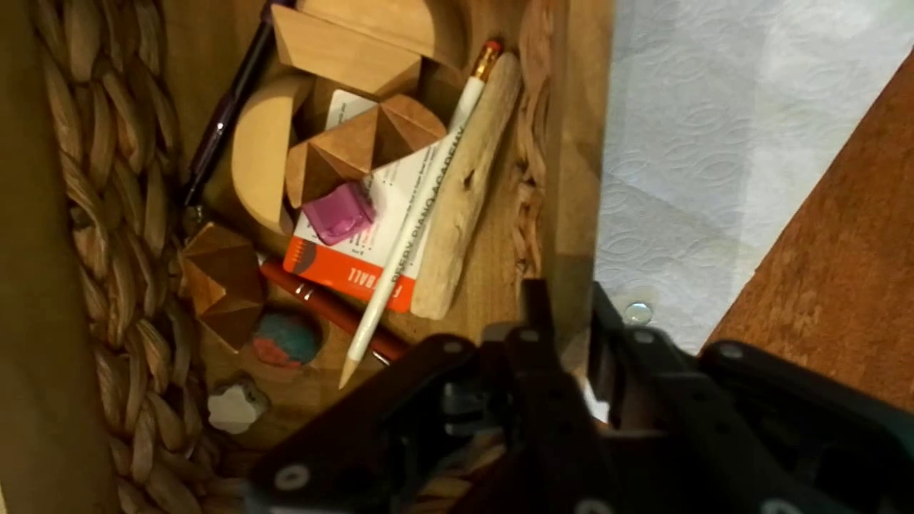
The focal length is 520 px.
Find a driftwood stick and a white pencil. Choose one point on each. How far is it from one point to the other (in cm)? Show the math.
Driftwood stick: at (465, 184), depth ~ 23.7 cm
White pencil: at (410, 230), depth ~ 24.3 cm
Gap across the image ~ 3.3 cm
Depth gap = 24.3 - 23.7 = 0.6 cm
Straight-line distance = sqrt(gap across the image**2 + depth gap**2) = sqrt(3.3**2 + 0.6**2) = 3.4 cm
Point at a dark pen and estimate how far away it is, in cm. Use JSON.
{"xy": [223, 118], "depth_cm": 24.8}
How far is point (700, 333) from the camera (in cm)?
39.1
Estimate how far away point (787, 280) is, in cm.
37.1
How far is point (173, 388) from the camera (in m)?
0.26
